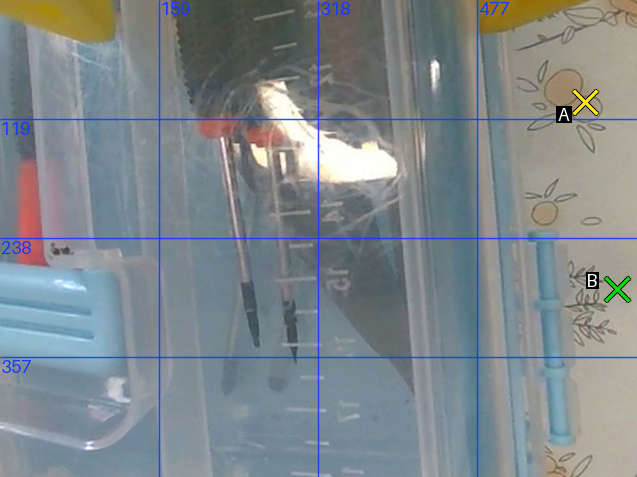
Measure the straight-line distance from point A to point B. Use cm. 6.3 centimetres
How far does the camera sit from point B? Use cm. 19.0 centimetres
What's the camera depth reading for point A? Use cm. 18.7 centimetres
